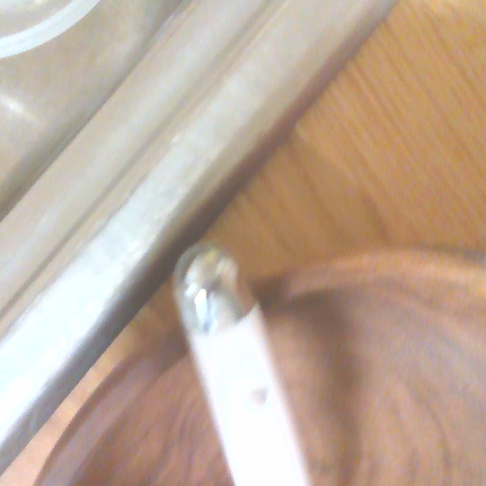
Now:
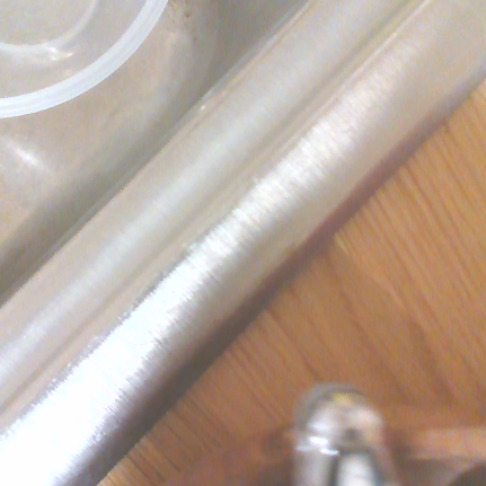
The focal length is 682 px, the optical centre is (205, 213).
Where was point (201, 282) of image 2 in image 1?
[182, 169]
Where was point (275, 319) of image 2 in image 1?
[249, 201]
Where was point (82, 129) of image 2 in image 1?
[65, 71]
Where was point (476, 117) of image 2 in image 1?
[410, 14]
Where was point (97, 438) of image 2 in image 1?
[105, 304]
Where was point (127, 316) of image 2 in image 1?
[122, 202]
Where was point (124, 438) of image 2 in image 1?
[128, 304]
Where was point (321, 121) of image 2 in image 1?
[276, 23]
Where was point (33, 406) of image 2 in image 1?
[49, 282]
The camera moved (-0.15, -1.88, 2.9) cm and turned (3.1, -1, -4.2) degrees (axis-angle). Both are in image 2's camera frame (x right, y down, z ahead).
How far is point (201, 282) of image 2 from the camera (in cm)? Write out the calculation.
In image 1: (182, 169)
Lens distortion: small
With the camera's turn undone = (182, 169) rotated by (-3.1, 1, 4.2) degrees = (196, 205)
Parallax in y = 205 - 282 = -77 px
Pixels from centre = 205 - 213 = -8 px
Depth = (focal length * move down - pixels from centre * move ahead) / parallax = (682 * (-1.88) - (-8) * 2.9) / (-77) = (-1282.16 - (-23.2)) / (-77) = -1258.96 / (-77) = 16.4 cm
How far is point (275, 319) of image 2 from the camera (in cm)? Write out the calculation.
In image 1: (249, 201)
Lens distortion: small
With the camera's turn undone = (249, 201) rotated by (-3.1, 1, 4.2) degrees = (260, 242)
Parallax in y = 242 - 319 = -77 px
Pixels from centre = 242 - 213 = 29 px
Depth = (focal length * move down - pixels from centre * move ahead) / parallax = (682 * (-1.88) - 29 * 2.9) / (-77) = (-1282.16 - 84.1) / (-77) = -1366.26 / (-77) = 17.7 cm
